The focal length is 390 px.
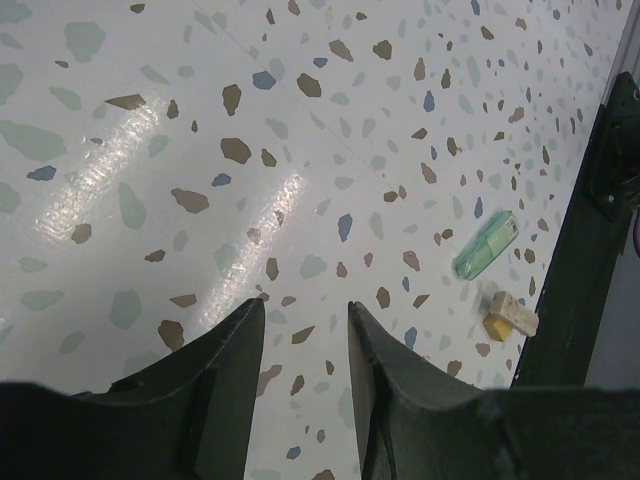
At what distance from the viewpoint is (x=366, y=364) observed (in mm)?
87

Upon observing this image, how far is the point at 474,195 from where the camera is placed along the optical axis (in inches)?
13.56

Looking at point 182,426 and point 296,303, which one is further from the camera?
point 296,303

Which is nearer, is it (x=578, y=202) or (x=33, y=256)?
(x=33, y=256)

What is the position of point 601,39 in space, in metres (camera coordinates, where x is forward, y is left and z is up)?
(0.487, -0.347, 0.257)

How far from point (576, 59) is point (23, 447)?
57.6cm

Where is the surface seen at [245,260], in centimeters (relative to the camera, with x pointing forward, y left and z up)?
(23.2, 4.8, -1.0)

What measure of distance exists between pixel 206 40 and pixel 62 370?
19.0 cm

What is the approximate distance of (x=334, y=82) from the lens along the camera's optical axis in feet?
0.885

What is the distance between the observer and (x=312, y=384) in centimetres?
25.3

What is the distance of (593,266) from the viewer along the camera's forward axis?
445 mm

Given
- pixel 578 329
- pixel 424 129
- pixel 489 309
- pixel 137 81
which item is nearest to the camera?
pixel 137 81

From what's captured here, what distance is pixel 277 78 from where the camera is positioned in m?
0.247

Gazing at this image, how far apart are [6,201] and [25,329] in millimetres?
58

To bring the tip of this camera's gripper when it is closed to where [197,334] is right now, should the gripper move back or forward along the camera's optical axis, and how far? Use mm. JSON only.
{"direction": "forward", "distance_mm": 67}

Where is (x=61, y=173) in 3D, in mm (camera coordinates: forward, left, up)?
(184, 127, 33)

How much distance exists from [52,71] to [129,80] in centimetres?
3.3

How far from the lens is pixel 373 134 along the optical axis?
0.940 ft

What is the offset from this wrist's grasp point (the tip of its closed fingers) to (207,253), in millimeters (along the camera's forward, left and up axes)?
(72, 59, 19)

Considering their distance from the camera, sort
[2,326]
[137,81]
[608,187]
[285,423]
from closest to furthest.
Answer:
[2,326], [137,81], [285,423], [608,187]

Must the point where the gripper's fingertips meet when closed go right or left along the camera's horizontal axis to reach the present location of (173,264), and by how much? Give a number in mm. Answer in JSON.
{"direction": "left", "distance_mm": 74}

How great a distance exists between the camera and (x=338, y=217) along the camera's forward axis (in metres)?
0.268

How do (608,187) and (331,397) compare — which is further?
(608,187)

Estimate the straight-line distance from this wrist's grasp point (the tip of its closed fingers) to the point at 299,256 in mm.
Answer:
104

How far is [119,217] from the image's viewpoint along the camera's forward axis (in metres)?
0.197

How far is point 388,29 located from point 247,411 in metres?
0.292

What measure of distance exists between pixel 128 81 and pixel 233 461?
0.191 meters
